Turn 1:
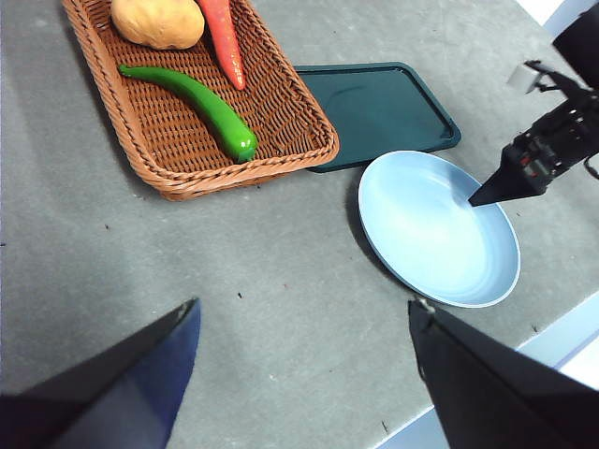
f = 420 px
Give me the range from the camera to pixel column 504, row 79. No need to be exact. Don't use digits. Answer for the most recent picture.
Seven hundred thirty-six millimetres
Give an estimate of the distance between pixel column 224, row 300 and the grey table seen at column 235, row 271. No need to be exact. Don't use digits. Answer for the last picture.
Twenty-nine millimetres
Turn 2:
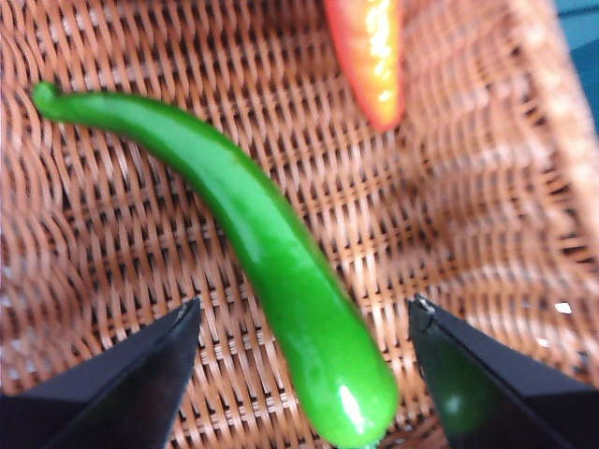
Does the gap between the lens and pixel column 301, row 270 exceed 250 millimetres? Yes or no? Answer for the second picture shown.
No
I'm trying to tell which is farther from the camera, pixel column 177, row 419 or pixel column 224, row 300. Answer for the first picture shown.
Pixel column 224, row 300
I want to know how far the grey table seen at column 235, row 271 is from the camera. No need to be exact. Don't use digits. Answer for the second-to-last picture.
Three hundred sixty-nine millimetres
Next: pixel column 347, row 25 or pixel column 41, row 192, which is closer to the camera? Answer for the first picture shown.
Pixel column 41, row 192
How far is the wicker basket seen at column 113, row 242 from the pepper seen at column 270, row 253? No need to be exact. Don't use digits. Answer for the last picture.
Sixty-eight millimetres
